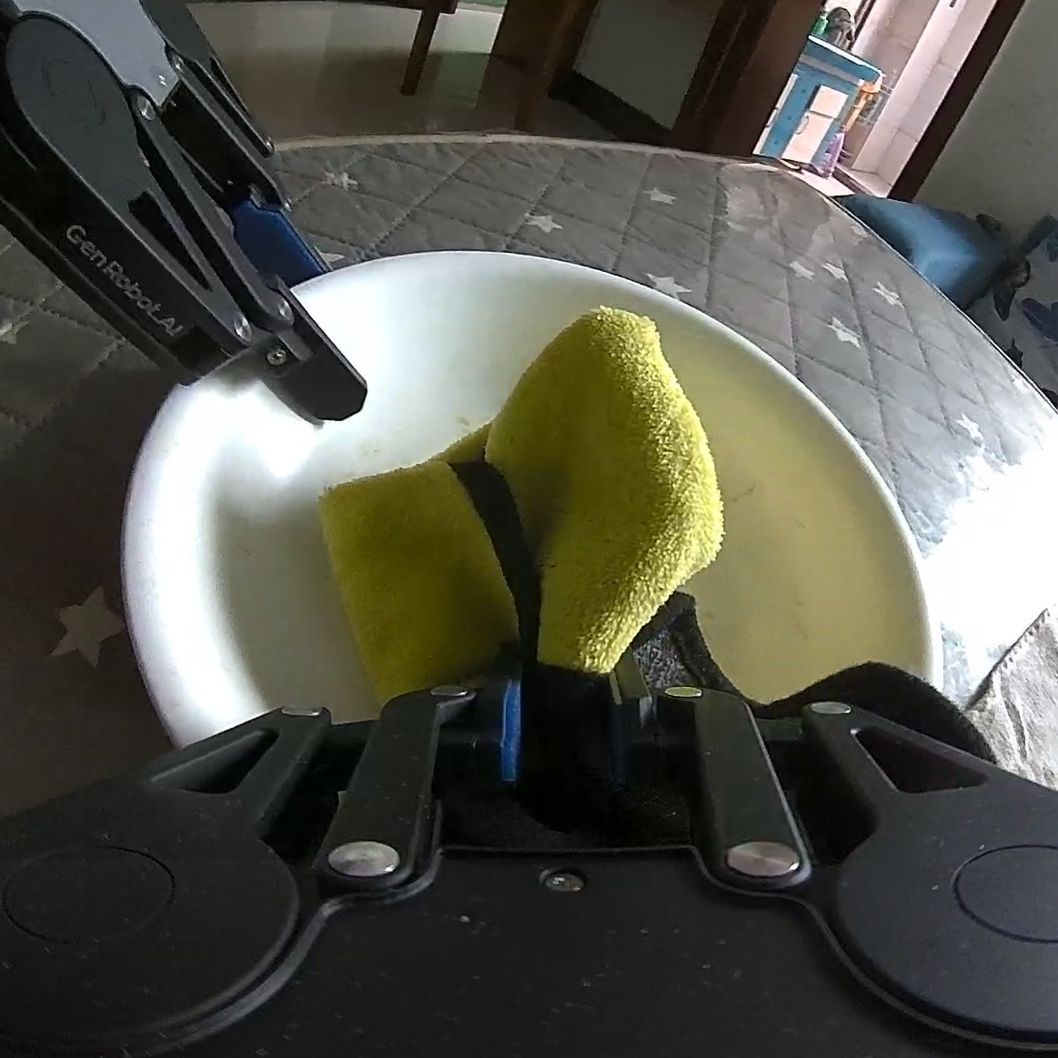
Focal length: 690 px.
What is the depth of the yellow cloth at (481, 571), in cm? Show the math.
Physical size ≈ 8.8 cm
Opposite edges: (361, 654), (700, 422)
Size in the image = √((700 - 361)² + (654 - 422)²) = 411 px
Depth = focal length × physical size / size in the image = 690 × 8.8 / 411 = 14.8 cm
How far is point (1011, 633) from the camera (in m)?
0.262
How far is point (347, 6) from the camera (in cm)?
303.8
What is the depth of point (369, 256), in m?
0.287
